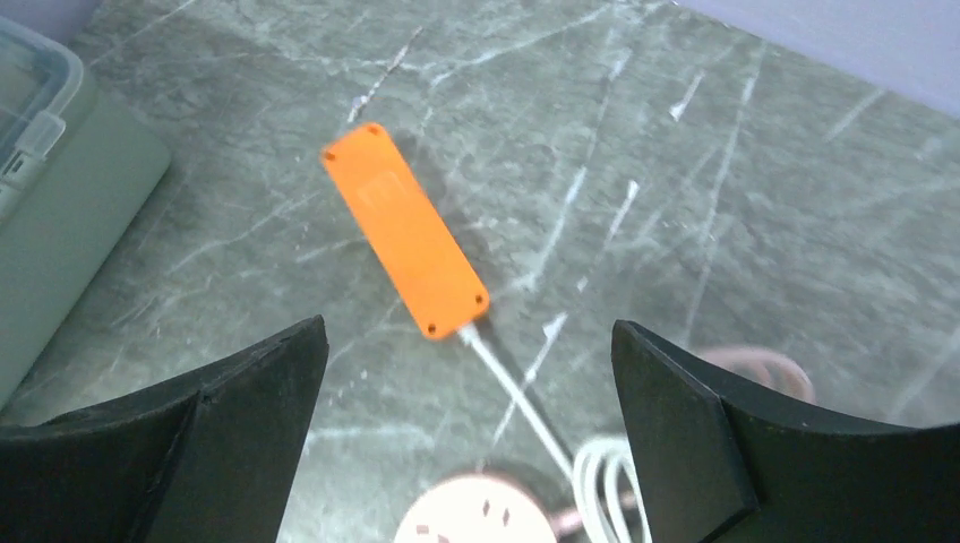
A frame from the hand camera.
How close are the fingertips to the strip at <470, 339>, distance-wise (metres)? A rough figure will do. 0.20 metres
